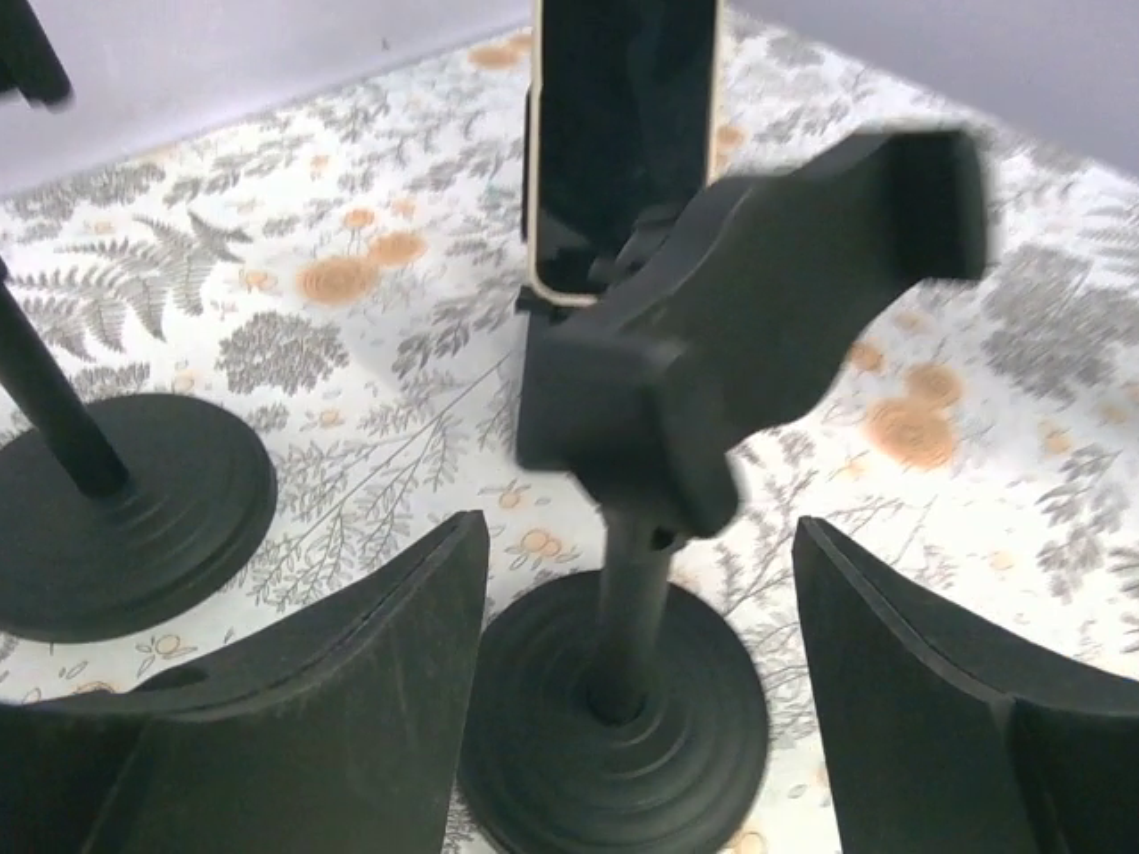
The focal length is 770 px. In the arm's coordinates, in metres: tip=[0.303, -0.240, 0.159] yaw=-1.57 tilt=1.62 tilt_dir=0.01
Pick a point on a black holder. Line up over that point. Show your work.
Black holder: at (612, 763)
Where the gripper would land: (644, 530)
Offset right in the image ≈ 0.002 m
Offset up in the image ≈ 0.005 m (measured in the arm's xy plane; from this camera angle, the point appears below the landing spot)
Image right, in the arm's axes = (cos(yaw), sin(yaw)) = (cos(-1.57), sin(-1.57)) = (0.001, -1.000)
Image up, in the arm's axes = (-sin(yaw), cos(yaw)) = (1.000, 0.001)
Move = offset right × image right + offset up × image up = 0.002 × (0.001, -1.000) + 0.005 × (1.000, 0.001) = (0.005, -0.002) m
Goal = tip + move = (0.303, -0.240) + (0.005, -0.002) = (0.308, -0.242) m
Distance to move = √(0.005² + (-0.002)²) = 0.005 m
Lined up to begin with (within 0.02 m)? 0.005 < 0.02, so yes
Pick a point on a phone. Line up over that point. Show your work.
Phone: at (622, 100)
Where the gripper would land: (644, 530)
Offset right in the image ≈ -0.011 m
Offset up in the image ≈ 0.217 m
Image right, in the arm's axes = (cos(yaw), sin(yaw)) = (cos(-1.57), sin(-1.57)) = (0.001, -1.000)
Image up, in the arm's axes = (-sin(yaw), cos(yaw)) = (1.000, 0.001)
Move = offset right × image right + offset up × image up = -0.011 × (0.001, -1.000) + 0.217 × (1.000, 0.001) = (0.217, 0.011) m
Goal = tip + move = (0.303, -0.240) + (0.217, 0.011) = (0.520, -0.229) m
Distance to move = √(0.217² + 0.011²) = 0.217 m
Lined up to begin with (within 0.02 m)? 0.217 ≥ 0.02, so no
